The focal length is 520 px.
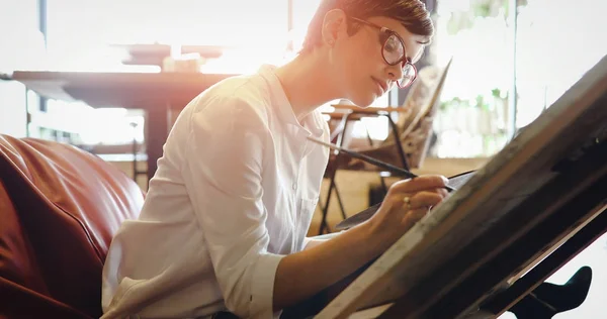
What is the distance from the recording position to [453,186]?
27.1 inches

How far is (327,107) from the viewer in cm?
319

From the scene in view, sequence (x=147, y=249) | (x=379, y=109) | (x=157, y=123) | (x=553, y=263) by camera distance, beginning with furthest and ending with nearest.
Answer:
(x=379, y=109) > (x=157, y=123) > (x=147, y=249) > (x=553, y=263)

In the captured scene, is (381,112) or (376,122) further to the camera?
(376,122)

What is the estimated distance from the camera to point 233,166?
789 millimetres

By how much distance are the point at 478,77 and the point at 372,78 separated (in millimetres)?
3237

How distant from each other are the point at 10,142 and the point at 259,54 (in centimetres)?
315

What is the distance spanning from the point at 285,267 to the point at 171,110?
1.57 metres

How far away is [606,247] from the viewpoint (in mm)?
2328

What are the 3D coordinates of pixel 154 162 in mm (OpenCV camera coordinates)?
(-582, 10, 2045)

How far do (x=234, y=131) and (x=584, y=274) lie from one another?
23.4 inches

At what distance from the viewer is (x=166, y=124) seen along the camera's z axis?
6.94 ft

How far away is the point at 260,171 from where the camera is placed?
0.84m

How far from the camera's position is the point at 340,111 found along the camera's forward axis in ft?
11.1

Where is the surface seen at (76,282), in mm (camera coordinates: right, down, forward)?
(-379, 205, 875)

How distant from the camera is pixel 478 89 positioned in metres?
3.88

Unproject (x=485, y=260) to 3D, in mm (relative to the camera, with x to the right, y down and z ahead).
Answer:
(173, 97, 501)

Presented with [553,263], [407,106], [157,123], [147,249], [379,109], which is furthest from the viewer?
[407,106]

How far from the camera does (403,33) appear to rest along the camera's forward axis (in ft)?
3.03

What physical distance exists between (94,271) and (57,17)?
3.82 metres

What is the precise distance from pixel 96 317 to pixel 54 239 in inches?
6.3

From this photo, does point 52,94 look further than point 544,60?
No

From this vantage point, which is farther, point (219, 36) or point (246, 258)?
point (219, 36)
